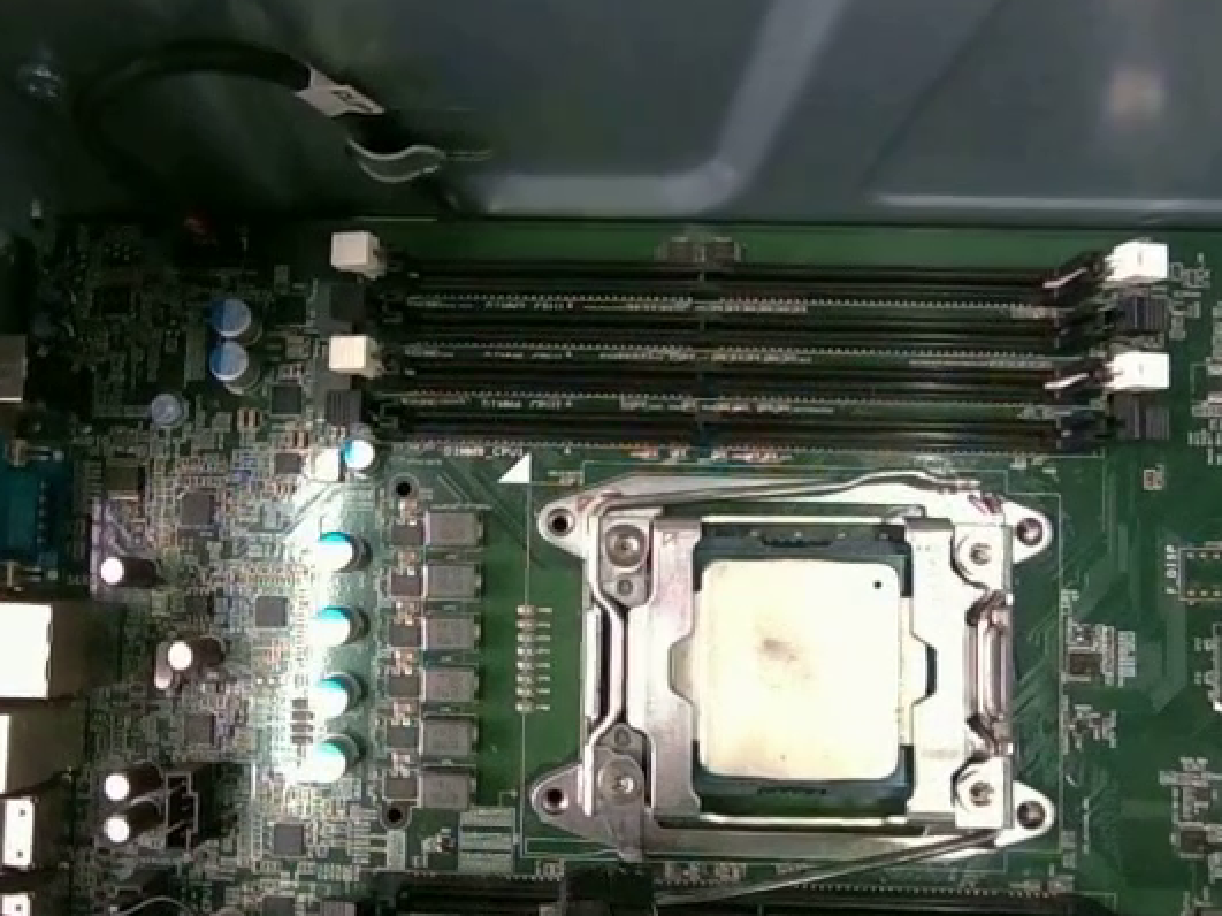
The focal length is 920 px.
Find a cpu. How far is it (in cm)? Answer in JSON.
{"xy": [799, 680], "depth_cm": 17.5}
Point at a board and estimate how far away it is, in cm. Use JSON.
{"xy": [238, 670], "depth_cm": 18.7}
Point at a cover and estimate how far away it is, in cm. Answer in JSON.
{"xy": [983, 670], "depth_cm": 17.5}
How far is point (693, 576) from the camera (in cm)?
17.9
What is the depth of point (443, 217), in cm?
19.1
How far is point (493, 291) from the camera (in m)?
0.187
